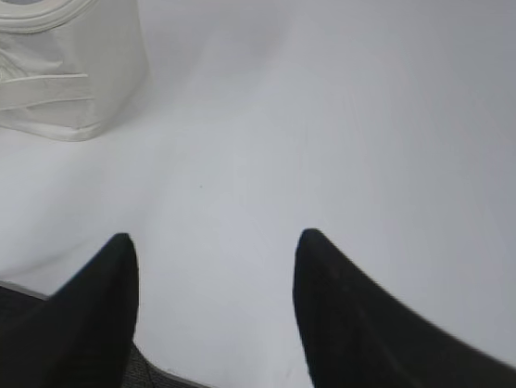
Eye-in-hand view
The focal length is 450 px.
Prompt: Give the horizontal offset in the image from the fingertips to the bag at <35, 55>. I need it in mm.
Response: Close to 137 mm to the left.

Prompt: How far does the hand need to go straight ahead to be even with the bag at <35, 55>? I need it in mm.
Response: Looks like 270 mm.

